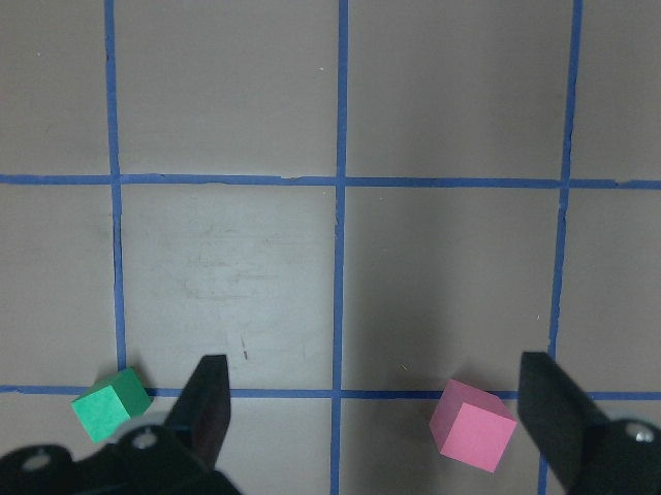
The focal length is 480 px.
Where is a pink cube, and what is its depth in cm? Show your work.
Position in the image: (471, 423)
Edge pixels: (434, 410), (508, 441)
Size in pixels = sqrt((508 - 434)**2 + (441 - 410)**2) = 80 px
True size ~ 8.0 cm
Distance = focal length * true size / size in pixels = 480 * 8.0 / 80 = 48.0 cm
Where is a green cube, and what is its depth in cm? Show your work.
Position in the image: (118, 397)
Edge pixels: (97, 382), (123, 421)
Size in pixels = sqrt((123 - 97)**2 + (421 - 382)**2) = 47 px
True size ~ 4.9 cm
Distance = focal length * true size / size in pixels = 480 * 4.9 / 47 = 50.0 cm
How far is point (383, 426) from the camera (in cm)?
54.4
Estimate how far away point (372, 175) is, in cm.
50.9
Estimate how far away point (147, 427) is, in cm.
10.3
